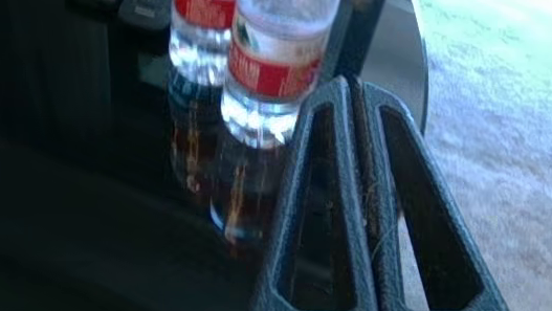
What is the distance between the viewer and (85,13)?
1.895ft

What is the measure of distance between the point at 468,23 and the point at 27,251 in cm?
110.6

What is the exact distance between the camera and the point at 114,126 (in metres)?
0.51

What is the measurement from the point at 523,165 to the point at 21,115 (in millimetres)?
876

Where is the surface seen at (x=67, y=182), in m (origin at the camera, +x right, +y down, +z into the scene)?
(-0.144, 0.018, 0.474)

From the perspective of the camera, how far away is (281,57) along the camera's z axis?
440 mm

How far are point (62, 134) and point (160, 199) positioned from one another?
91 mm

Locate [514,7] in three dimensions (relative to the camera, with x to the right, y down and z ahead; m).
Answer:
(0.504, -0.313, 1.394)

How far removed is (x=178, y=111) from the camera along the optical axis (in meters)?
0.53

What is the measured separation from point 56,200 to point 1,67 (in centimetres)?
13.6

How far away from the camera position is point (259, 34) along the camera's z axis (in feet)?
1.42

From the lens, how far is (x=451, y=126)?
1166 mm

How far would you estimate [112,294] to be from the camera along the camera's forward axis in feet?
1.41

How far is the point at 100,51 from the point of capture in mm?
553

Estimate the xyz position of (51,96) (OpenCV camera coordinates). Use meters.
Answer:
(-0.170, -0.045, 0.519)

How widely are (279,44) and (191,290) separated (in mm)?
167

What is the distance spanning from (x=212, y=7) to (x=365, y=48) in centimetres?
17.4

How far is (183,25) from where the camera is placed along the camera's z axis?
50.9 centimetres
